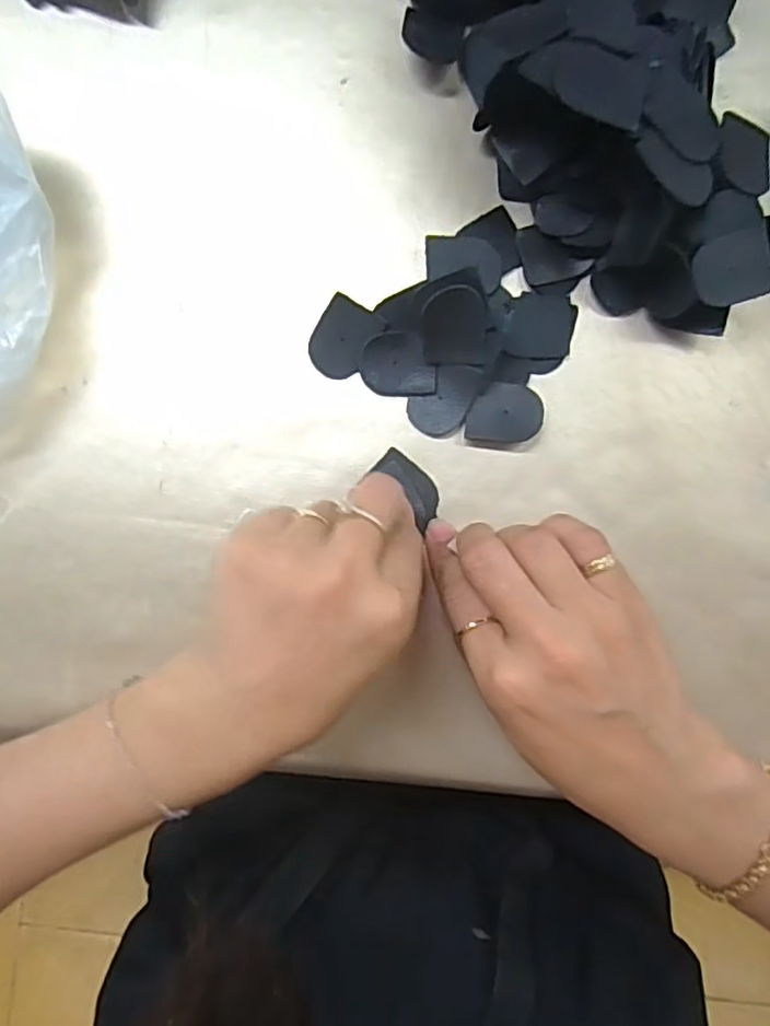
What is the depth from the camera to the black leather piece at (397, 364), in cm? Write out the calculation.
Opposite edges: (359, 369), (435, 369)
Actual span across the view ~ 3.5 cm
Span in pixels = 435 - 359 = 76 px
Focal length ~ 660 px
Depth = focal length * actual span / span in pixels = 660 * 3.5 / 76 = 30.4 cm
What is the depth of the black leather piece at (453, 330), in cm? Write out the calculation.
Opposite edges: (455, 285), (454, 365)
Actual span across the view ~ 3.4 cm
Span in pixels = sqrt((455 - 454)**2 + (365 - 285)**2) = 80 px
Depth = focal length * actual span / span in pixels = 660 * 3.4 / 80 = 28.1 cm
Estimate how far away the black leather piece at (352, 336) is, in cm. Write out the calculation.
Opposite edges: (364, 307), (322, 375)
Actual span across the view ~ 3.6 cm
Span in pixels = sqrt((364 - 322)**2 + (375 - 307)**2) = 80 px
Depth = focal length * actual span / span in pixels = 660 * 3.6 / 80 = 29.7 cm
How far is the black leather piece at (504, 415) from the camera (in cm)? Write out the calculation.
Opposite edges: (465, 419), (543, 419)
Actual span across the view ~ 3.5 cm
Span in pixels = 543 - 465 = 78 px
Depth = focal length * actual span / span in pixels = 660 * 3.5 / 78 = 29.6 cm
